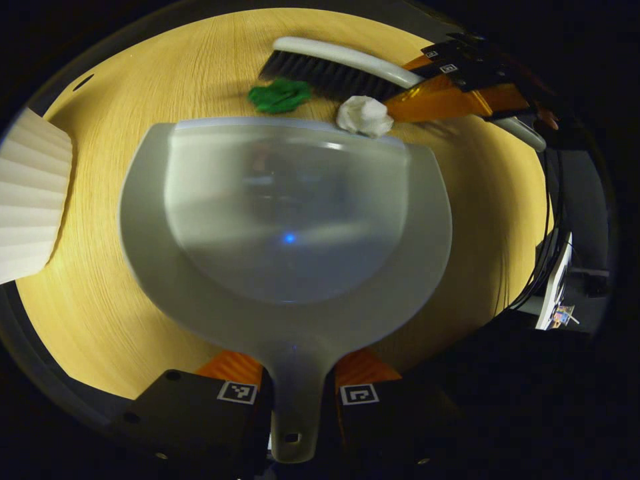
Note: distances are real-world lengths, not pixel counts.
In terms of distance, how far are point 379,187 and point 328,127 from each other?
0.061 m

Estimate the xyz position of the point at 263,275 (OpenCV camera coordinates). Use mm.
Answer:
(-36, 26, 132)

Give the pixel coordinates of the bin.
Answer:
[24,201]

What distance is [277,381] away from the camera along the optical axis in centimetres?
7.9

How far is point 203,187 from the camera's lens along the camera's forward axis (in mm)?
121

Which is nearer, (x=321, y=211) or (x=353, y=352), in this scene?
(x=353, y=352)

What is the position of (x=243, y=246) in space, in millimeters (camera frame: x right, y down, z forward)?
(-49, 5, 130)

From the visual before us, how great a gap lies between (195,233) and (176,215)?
2.0 cm

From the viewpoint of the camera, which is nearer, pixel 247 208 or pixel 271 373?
pixel 271 373

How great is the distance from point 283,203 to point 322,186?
0.030 meters

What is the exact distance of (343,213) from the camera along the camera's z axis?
14.5 cm

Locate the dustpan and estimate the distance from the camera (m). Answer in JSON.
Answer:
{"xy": [283, 220], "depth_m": 0.136}

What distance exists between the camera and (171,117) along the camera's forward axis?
0.352ft

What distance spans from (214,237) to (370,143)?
0.134 metres

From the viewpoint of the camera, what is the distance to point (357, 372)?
83 millimetres

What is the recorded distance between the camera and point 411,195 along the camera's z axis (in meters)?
0.154

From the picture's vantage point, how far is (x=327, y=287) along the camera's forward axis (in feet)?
0.458

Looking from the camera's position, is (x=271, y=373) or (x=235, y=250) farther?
(x=235, y=250)

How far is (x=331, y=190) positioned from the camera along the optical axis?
141 mm
